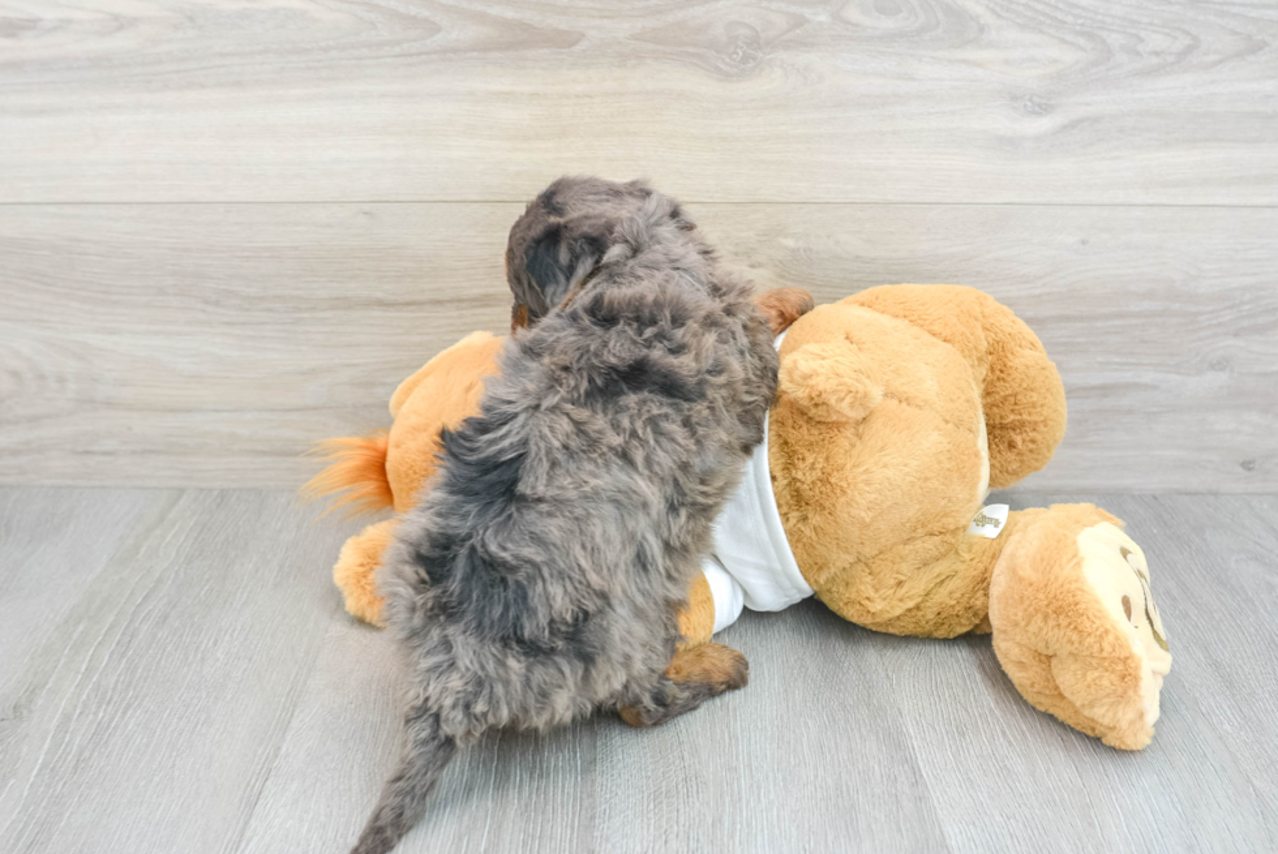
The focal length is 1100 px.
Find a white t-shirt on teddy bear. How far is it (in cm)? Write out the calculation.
Position in the image: (751, 546)
Edges: (733, 622), (783, 333)
Span in pixels = sqrt((783 - 733)^2 + (622 - 333)^2) = 293 px
True span ≈ 14.6 cm
Distance from the camera = focal length * true span / span in pixels = 1100 * 14.6 / 293 = 54.8 cm
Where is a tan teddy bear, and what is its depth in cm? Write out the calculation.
Position in the image: (873, 501)
Edges: (331, 442), (1140, 553)
Span in pixels = sqrt((1140 - 331)^2 + (553 - 442)^2) = 817 px
True span ≈ 39.4 cm
Distance from the camera = focal length * true span / span in pixels = 1100 * 39.4 / 817 = 53.0 cm
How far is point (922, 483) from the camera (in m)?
0.51
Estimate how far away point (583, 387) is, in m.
0.46
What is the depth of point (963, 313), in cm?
55.8
